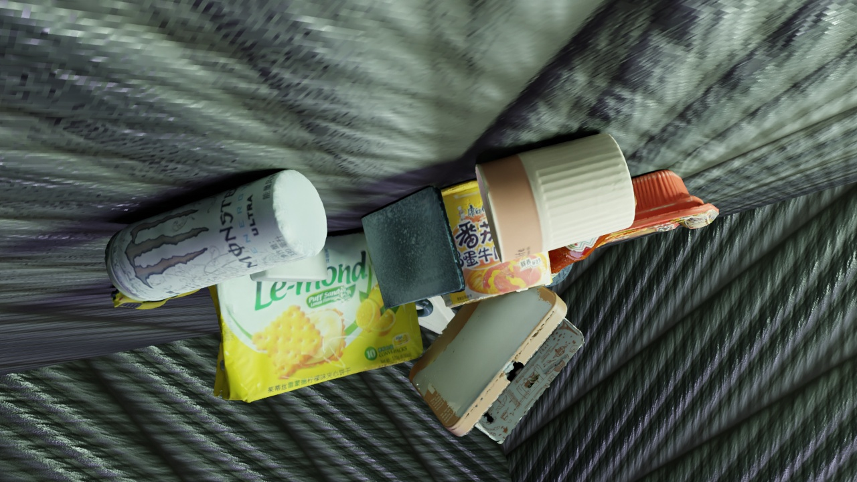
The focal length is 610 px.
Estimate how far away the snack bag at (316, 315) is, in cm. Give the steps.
Endpoints: (217, 357), (416, 305)
Actual size ≈ 23.0 cm
Apparent size = √((416 - 217)² + (357 - 305)²) = 206 px
Distance = focal length × actual size / apparent size = 610 × 23.0 / 206 = 68.1 cm
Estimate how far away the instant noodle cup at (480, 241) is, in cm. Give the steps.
Endpoints: (473, 181), (473, 301)
Actual size ≈ 12.1 cm
Apparent size = 301 - 181 = 120 px
Distance = focal length × actual size / apparent size = 610 × 12.1 / 120 = 61.5 cm
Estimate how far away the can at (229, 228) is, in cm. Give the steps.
Endpoints: (109, 275), (323, 204)
Actual size ≈ 15.2 cm
Apparent size = √((323 - 109)² + (275 - 204)²) = 225 px
Distance = focal length × actual size / apparent size = 610 × 15.2 / 225 = 41.2 cm
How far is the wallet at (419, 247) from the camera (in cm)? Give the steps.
Endpoints: (398, 199), (425, 299)
Actual size ≈ 9.8 cm
Apparent size = √((425 - 398)² + (299 - 199)²) = 104 px
Distance = focal length × actual size / apparent size = 610 × 9.8 / 104 = 57.5 cm
